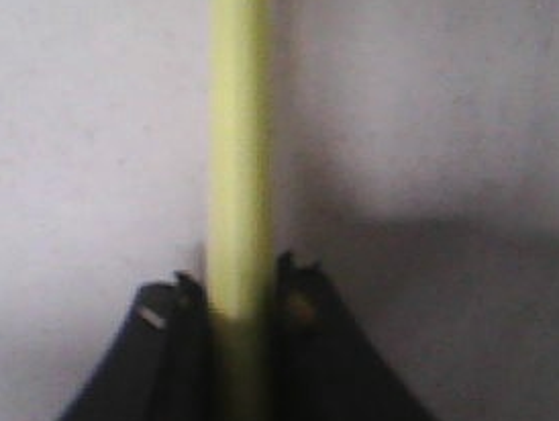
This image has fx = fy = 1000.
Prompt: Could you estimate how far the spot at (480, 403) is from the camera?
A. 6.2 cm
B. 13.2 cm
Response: B

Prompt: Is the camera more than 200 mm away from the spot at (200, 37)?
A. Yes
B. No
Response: B

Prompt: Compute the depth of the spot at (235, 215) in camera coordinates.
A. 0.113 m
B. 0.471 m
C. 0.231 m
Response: A

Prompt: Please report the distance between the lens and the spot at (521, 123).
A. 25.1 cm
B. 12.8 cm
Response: B

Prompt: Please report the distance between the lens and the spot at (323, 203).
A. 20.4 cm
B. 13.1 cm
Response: B

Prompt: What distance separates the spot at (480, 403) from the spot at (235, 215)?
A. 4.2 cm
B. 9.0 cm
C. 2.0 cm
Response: A

